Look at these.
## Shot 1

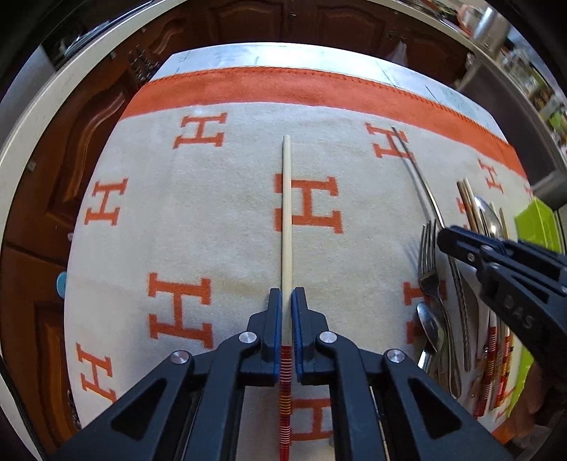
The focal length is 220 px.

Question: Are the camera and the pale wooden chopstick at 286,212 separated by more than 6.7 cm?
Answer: Yes.

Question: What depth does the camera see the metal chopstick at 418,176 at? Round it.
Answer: Approx. 17 cm.

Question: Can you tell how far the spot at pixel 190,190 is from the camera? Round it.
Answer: Approx. 15 cm.

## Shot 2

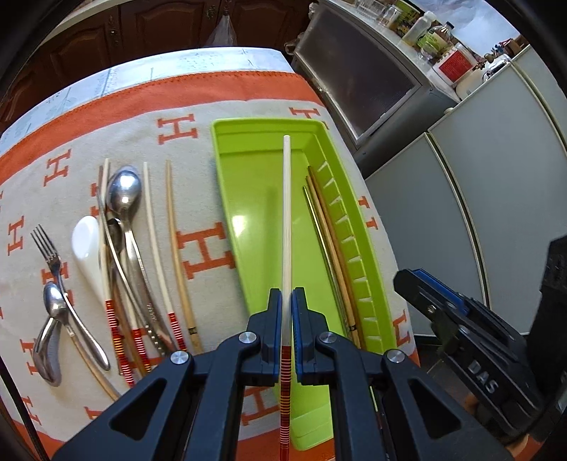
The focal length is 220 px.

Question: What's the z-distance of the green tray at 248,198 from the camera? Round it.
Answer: Approx. 21 cm.

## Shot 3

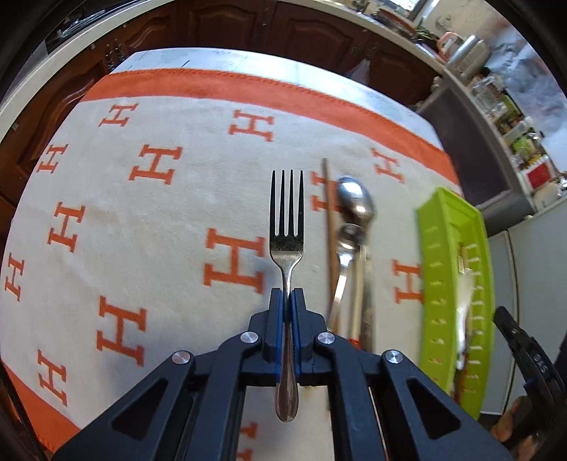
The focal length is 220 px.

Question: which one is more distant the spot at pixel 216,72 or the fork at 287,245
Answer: The spot at pixel 216,72.

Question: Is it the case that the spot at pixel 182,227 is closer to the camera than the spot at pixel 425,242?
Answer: Yes.

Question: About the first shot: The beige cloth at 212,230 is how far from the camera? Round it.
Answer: Approx. 14 cm.

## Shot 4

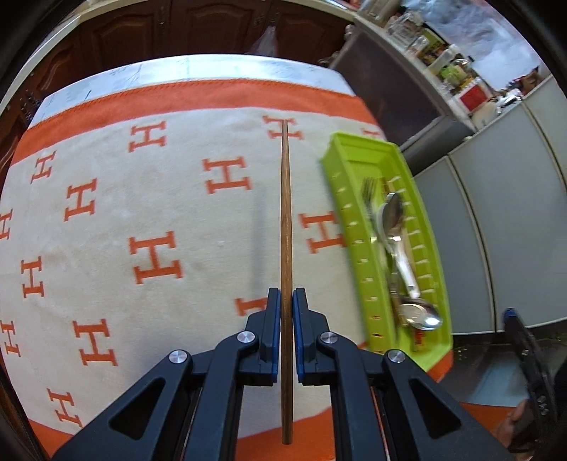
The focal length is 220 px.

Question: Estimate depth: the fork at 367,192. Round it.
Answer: Approx. 25 cm.

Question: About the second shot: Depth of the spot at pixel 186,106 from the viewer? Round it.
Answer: Approx. 22 cm.

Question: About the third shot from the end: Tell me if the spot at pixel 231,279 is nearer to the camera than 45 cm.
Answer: Yes.

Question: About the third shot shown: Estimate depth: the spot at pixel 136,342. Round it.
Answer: Approx. 12 cm.

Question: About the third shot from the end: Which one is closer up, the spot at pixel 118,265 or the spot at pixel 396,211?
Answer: The spot at pixel 118,265.

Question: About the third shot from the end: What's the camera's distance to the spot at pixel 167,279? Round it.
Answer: Approx. 17 cm.

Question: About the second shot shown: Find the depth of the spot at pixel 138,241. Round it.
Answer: Approx. 17 cm.

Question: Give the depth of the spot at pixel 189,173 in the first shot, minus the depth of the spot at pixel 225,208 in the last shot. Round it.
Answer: -5 cm.

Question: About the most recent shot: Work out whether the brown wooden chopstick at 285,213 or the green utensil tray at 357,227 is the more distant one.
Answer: The green utensil tray.

